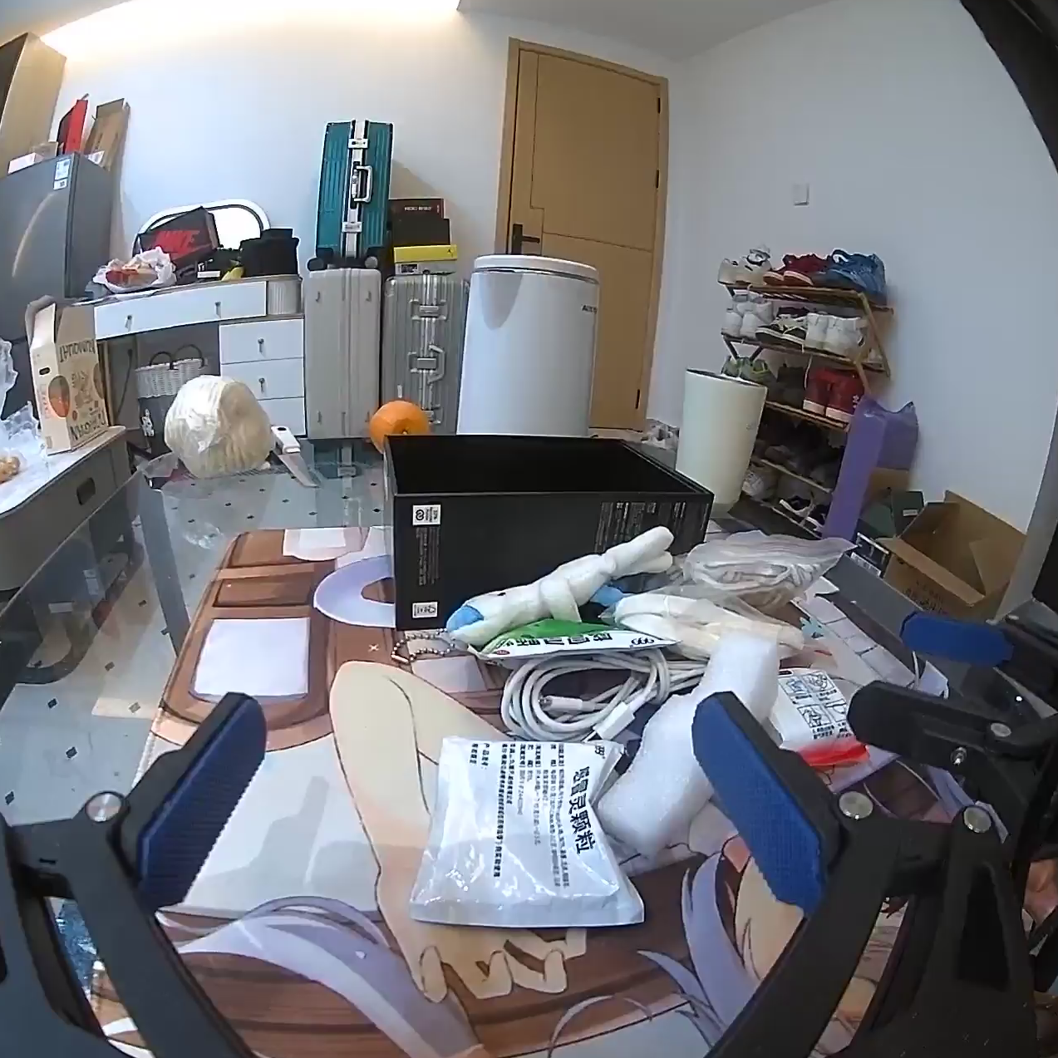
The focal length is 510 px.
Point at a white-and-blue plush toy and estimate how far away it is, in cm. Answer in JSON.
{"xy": [559, 597], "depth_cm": 23.3}
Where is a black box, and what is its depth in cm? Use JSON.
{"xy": [485, 514], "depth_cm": 24.1}
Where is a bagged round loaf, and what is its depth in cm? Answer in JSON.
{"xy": [218, 428], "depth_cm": 43.1}
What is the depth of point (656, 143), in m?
2.001
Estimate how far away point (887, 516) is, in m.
1.108
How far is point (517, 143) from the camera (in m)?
1.914
